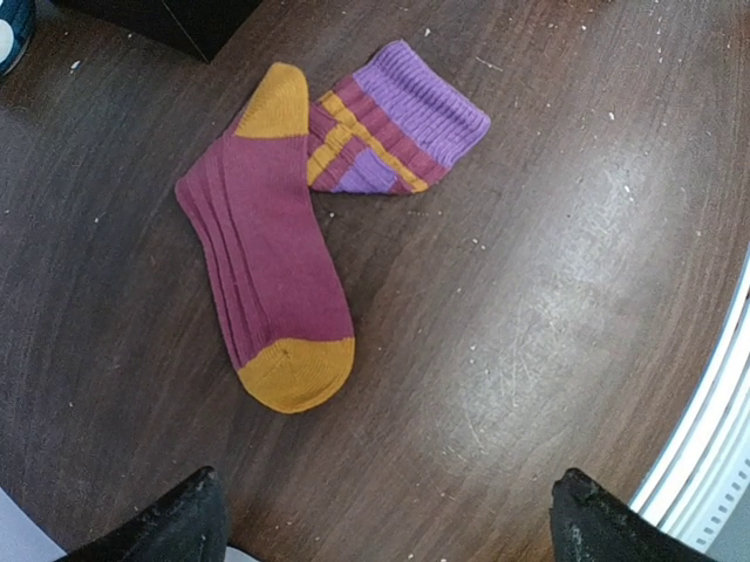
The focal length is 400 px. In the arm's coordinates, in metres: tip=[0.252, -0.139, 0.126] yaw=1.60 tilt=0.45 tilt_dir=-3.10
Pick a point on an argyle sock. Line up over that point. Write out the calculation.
Argyle sock: pixel (285, 321)
Going straight down, the gripper lands at: (391, 394)
Gap right in the picture ≈ -0.056 m
Gap up in the picture ≈ 0.041 m
Picture right, in the arm's axes = (cos(yaw), sin(yaw)) = (cos(1.60), sin(1.60)) = (-0.029, 1.000)
Picture up, in the arm's axes = (-sin(yaw), cos(yaw)) = (-1.000, -0.029)
Move = gap right × picture right + gap up × picture up = -0.056 × (-0.029, 1.000) + 0.041 × (-1.000, -0.029) = (-0.039, -0.057) m
Goal = tip + move = (0.252, -0.139) + (-0.039, -0.057) = (0.213, -0.196) m
Distance to move = √((-0.039)² + (-0.057)²) = 0.069 m
Lined up before moving (within 0.02 m)? 0.069 ≥ 0.02, so no
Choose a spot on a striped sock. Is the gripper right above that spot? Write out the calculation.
Striped sock: pixel (391, 129)
Going straight down, the gripper lands at: (391, 394)
Gap right in the picture ≈ 0.000 m
Gap up in the picture ≈ 0.146 m
Picture right, in the arm's axes = (cos(yaw), sin(yaw)) = (cos(1.60), sin(1.60)) = (-0.029, 1.000)
Picture up, in the arm's axes = (-sin(yaw), cos(yaw)) = (-1.000, -0.029)
Move = gap right × picture right + gap up × picture up = 0.000 × (-0.029, 1.000) + 0.146 × (-1.000, -0.029) = (-0.146, -0.004) m
Goal = tip + move = (0.252, -0.139) + (-0.146, -0.004) = (0.106, -0.143) m
Distance to move = √((-0.146)² + (-0.004)²) = 0.146 m
Lined up (within 0.02 m)? 0.146 ≥ 0.02, so no
